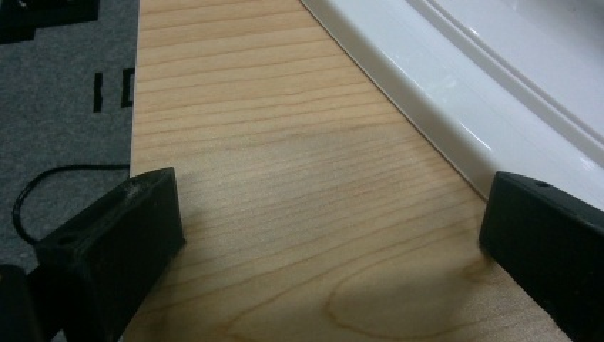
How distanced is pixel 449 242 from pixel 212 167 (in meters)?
0.083

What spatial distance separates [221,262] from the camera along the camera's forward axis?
0.315 ft

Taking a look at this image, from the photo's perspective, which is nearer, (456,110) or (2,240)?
(456,110)

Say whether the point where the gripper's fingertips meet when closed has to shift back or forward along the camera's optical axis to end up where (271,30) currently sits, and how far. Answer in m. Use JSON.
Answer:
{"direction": "forward", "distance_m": 0.023}

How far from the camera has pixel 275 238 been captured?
0.099 meters

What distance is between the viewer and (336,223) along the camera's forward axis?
0.101m

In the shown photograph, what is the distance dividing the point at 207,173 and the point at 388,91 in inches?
2.98

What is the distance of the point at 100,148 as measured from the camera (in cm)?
86.1

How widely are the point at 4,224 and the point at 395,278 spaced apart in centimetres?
103.8

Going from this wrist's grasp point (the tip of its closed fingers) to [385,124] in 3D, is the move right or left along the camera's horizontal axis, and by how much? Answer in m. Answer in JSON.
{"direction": "right", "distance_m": 0.022}

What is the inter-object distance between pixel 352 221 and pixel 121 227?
6.6 cm

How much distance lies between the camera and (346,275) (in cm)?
9.4

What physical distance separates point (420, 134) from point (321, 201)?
0.047m

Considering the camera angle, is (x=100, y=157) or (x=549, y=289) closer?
(x=549, y=289)

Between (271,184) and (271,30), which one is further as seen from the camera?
(271,30)

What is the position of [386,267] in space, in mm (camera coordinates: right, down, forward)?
(26, 30, 96)

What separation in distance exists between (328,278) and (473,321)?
4.4 cm

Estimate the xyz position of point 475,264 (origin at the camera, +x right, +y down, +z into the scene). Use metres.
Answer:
(0.054, 0.029, 0.096)

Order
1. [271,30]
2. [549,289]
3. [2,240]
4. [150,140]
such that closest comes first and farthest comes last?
[549,289], [150,140], [271,30], [2,240]

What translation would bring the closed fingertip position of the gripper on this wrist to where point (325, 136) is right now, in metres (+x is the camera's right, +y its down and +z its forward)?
(-0.001, -0.020, 0.001)

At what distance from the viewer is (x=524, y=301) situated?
91mm

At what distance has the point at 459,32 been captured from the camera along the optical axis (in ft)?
0.434

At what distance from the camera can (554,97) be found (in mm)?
122

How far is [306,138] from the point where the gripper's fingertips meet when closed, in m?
0.021

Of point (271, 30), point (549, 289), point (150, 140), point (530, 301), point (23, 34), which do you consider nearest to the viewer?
point (549, 289)

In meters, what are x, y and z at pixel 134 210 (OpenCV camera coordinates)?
(-0.035, 0.008, 0.065)

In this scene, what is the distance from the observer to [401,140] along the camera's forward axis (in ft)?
0.375
